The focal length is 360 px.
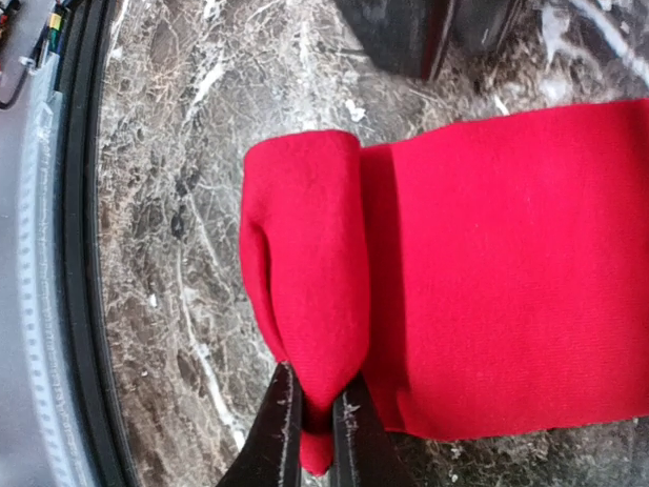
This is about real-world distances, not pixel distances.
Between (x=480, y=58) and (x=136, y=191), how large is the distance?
142mm

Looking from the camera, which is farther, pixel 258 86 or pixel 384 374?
pixel 258 86

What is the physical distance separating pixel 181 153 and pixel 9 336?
249 mm

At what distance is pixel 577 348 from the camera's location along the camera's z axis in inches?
2.66

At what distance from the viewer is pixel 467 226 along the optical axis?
82 millimetres

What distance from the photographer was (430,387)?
81 mm

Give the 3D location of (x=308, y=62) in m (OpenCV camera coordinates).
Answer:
(-0.005, -0.060, 0.109)

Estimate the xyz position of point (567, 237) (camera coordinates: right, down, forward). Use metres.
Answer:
(0.057, -0.001, 0.071)

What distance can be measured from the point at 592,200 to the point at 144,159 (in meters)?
0.162

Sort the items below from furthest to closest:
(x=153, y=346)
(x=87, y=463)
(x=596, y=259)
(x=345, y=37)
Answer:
(x=87, y=463), (x=153, y=346), (x=345, y=37), (x=596, y=259)

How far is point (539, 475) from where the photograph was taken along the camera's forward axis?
0.073 metres

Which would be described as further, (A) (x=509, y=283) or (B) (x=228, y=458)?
(B) (x=228, y=458)

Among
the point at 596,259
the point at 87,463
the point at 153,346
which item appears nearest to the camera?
the point at 596,259

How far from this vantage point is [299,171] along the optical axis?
8.3cm

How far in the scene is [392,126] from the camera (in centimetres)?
9.7

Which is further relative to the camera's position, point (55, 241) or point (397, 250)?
point (55, 241)

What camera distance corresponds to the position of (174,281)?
12.9 cm

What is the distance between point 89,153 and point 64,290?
0.081 m

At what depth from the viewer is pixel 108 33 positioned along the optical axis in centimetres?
17.3

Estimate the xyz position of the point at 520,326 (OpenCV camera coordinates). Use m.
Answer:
(0.046, 0.019, 0.074)

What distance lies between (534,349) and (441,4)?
7.4 cm

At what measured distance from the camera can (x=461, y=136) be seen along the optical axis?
0.273 ft
